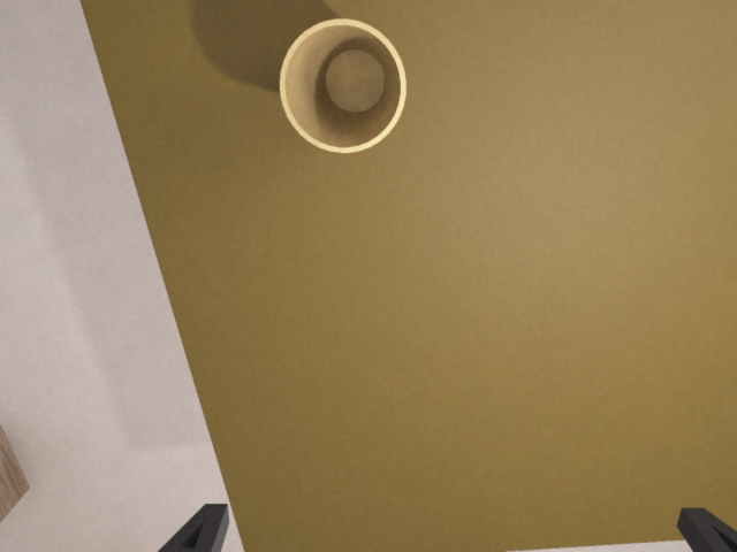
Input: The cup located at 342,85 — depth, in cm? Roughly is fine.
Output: 41 centimeters
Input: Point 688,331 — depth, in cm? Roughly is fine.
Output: 48 centimeters
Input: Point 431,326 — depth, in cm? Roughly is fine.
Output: 48 centimeters
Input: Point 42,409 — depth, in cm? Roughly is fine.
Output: 141 centimeters
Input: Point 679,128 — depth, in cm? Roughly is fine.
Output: 41 centimeters
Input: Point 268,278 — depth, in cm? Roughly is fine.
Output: 47 centimeters
